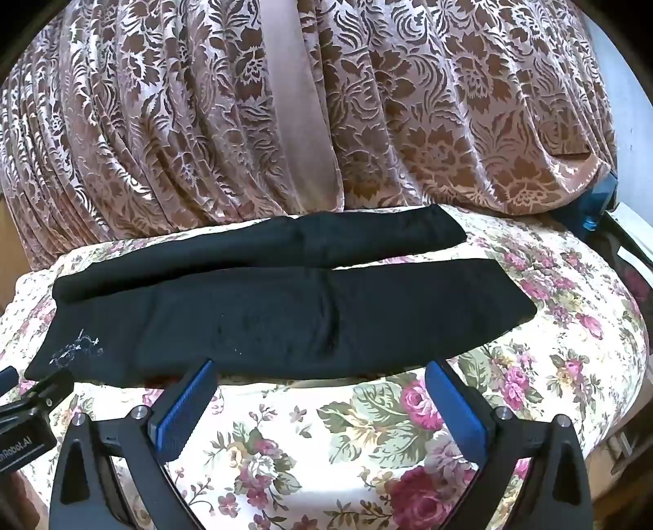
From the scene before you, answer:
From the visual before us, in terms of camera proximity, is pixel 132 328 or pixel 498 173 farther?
pixel 498 173

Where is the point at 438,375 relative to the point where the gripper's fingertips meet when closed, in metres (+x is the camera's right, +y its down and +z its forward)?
(0.050, 0.004, -0.034)

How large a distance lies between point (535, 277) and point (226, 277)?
0.528 meters

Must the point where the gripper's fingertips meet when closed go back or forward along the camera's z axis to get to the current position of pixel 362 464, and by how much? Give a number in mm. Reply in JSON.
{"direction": "forward", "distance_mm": 23}

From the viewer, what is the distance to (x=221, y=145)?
0.434 m

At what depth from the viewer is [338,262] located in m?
0.373

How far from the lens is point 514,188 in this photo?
0.433 meters

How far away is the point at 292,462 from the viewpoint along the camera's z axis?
0.505 feet

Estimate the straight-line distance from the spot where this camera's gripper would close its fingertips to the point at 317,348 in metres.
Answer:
0.120

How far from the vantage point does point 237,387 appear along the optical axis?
213mm

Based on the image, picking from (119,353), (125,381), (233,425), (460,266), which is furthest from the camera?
(460,266)

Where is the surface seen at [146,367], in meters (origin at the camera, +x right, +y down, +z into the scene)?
(-0.189, 0.092, 0.213)

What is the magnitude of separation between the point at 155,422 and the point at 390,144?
0.592m

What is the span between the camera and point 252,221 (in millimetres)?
533

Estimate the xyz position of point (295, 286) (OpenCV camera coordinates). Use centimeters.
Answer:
(-3.4, 0.4, 32.1)

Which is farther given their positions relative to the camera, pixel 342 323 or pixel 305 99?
pixel 305 99

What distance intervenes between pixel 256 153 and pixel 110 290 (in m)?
0.422

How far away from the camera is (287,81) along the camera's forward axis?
1.121 ft

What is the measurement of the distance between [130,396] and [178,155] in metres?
0.481

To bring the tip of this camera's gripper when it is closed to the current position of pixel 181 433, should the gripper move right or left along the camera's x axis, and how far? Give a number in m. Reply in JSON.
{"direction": "left", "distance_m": 0.048}

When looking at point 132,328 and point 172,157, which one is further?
point 172,157

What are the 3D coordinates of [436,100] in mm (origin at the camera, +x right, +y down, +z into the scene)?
(243, -386, 384)

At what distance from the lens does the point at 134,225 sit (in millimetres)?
524

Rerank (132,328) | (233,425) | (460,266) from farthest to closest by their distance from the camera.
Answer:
1. (460,266)
2. (132,328)
3. (233,425)

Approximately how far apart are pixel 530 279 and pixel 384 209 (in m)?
0.375

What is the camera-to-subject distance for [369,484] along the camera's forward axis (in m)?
0.137
